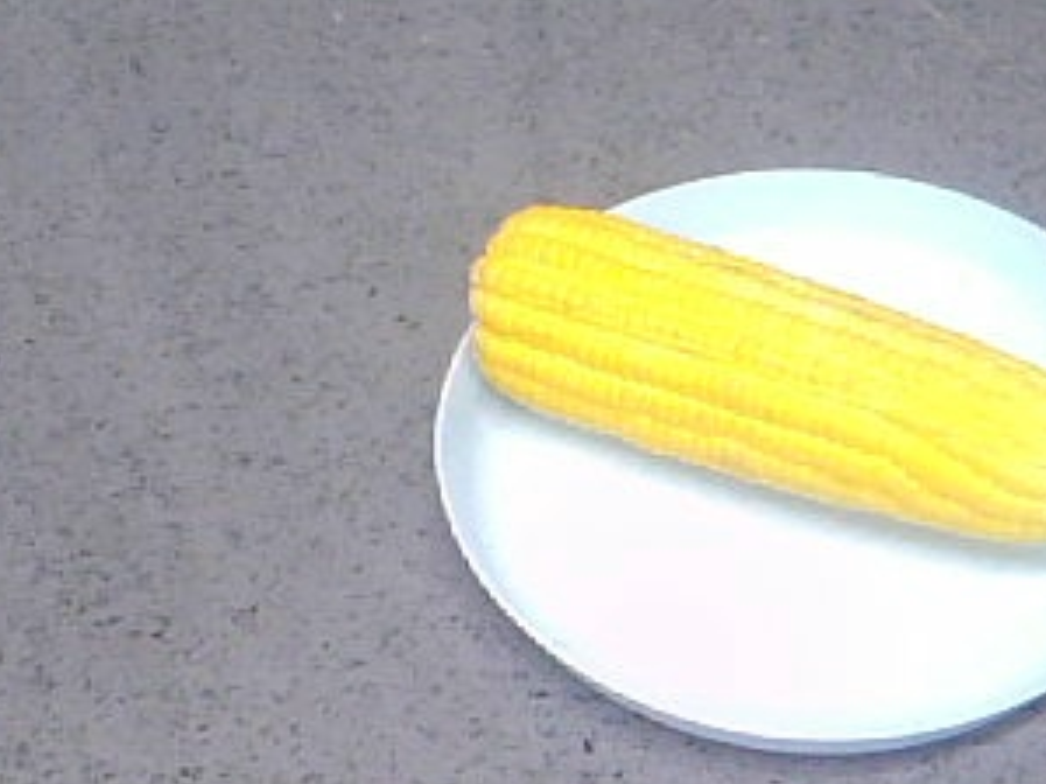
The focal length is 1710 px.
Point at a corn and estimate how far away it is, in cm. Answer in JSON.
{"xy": [697, 351], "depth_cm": 39.1}
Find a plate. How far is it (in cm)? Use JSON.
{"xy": [743, 614], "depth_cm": 40.0}
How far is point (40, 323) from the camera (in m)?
0.469
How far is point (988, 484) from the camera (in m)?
0.379
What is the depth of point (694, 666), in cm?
39.0
